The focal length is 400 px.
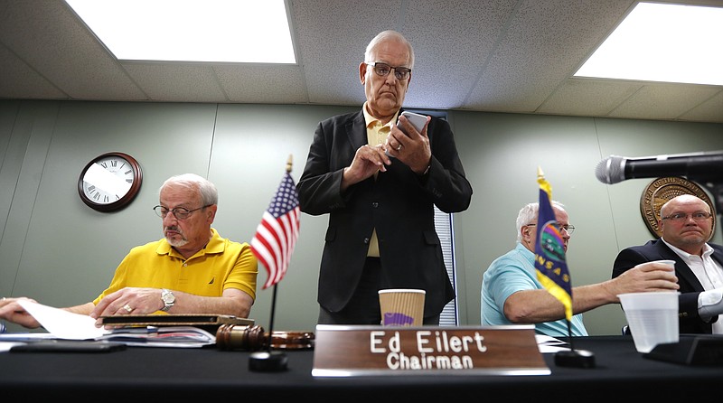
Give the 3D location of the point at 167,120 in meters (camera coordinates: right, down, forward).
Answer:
(-1.63, -0.68, 3.34)

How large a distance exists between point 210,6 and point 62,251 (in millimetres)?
2151

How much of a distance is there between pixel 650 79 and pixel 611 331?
1963 mm

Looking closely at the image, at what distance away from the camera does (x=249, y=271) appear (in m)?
1.63

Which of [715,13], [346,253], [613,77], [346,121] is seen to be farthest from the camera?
[613,77]

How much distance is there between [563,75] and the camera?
3.00m

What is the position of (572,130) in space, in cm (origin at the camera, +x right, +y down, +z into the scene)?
(189, -63, 355)

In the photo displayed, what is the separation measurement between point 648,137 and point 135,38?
4259 mm

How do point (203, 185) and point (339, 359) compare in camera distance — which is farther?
point (203, 185)

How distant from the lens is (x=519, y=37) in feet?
8.51

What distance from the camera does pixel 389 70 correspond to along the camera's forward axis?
1.30 metres

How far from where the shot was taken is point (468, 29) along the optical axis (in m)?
2.53

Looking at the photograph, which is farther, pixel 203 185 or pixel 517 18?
pixel 517 18

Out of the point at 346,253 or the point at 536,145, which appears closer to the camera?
the point at 346,253

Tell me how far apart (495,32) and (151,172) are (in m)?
2.77

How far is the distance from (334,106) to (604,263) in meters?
2.58

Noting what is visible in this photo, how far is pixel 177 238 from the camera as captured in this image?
1.67 m

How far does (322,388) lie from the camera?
15.7 inches

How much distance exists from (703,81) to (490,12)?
202cm

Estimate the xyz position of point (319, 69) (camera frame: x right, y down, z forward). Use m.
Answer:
(-0.31, -0.98, 2.93)

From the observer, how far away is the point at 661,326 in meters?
0.62

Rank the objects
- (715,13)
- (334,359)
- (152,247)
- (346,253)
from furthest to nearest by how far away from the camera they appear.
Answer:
1. (715,13)
2. (152,247)
3. (346,253)
4. (334,359)

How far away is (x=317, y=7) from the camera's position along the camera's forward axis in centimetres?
237
